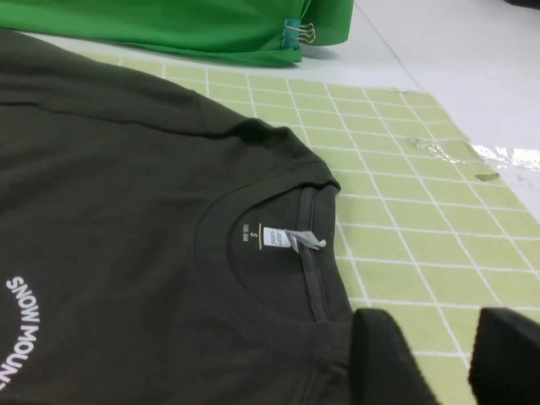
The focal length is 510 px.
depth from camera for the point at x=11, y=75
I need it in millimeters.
It's about 489 millimeters away.
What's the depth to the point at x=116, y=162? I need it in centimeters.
Depth: 41.0 centimeters.
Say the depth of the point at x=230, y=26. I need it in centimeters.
I'd estimate 63.0 centimeters.
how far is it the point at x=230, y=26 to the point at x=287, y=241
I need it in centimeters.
Roughly 41.1 centimeters in a straight line.
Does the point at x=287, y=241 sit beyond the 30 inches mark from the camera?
No
